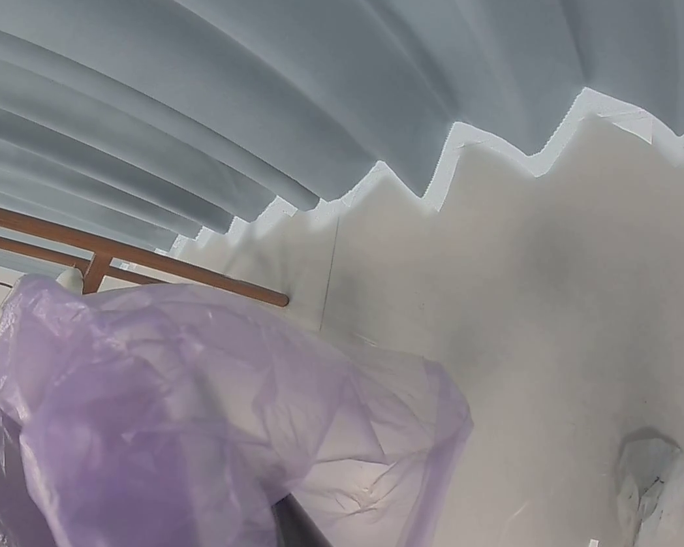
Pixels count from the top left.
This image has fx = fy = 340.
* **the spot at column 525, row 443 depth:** 377mm.
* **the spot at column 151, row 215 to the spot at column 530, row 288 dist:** 940mm.
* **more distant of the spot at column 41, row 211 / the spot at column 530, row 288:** The spot at column 41, row 211.
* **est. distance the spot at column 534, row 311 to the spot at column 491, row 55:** 301mm.
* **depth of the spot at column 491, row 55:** 336mm.
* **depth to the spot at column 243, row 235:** 912mm.
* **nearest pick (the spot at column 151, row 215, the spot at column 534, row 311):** The spot at column 534, row 311.
